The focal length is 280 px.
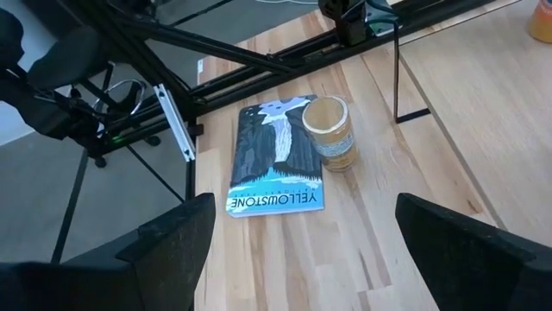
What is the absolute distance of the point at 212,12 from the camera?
2513 millimetres

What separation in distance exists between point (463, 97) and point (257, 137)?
327mm

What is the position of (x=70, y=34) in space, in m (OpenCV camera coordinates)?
(-1.319, -0.765, 1.719)

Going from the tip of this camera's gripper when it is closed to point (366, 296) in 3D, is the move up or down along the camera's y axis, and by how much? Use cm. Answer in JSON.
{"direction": "down", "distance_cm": 14.9}

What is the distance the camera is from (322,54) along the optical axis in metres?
0.541

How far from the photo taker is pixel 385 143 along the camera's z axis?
0.423 meters

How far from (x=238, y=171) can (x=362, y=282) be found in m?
0.256

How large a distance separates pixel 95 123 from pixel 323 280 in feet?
1.949

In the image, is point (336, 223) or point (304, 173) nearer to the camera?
point (336, 223)

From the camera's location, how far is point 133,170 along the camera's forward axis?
1.764 meters

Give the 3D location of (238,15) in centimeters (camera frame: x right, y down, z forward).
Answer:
(-36.4, -118.1, 232.5)

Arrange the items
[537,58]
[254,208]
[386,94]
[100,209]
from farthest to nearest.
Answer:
[100,209] > [386,94] > [254,208] > [537,58]

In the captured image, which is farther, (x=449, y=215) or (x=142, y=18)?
(x=142, y=18)

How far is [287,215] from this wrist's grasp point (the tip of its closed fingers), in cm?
32.0

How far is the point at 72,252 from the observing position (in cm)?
159.5

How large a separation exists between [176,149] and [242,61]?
1329mm

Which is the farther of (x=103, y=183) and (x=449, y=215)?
(x=103, y=183)

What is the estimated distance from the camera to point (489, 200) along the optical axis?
212mm

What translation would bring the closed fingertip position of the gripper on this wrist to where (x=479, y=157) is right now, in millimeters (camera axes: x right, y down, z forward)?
(153, -18, 120)

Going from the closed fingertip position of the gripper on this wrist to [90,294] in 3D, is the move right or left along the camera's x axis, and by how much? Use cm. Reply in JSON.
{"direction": "left", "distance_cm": 4.3}

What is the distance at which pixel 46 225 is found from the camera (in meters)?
1.796

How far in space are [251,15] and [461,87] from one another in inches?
90.80

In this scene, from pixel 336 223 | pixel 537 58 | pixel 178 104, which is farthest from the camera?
pixel 178 104

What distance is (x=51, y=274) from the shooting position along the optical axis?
39 millimetres

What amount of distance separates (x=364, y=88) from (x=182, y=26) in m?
2.590

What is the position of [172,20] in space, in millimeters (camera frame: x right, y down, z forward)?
(-1053, -1321, 2676)

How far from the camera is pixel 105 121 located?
0.649 metres
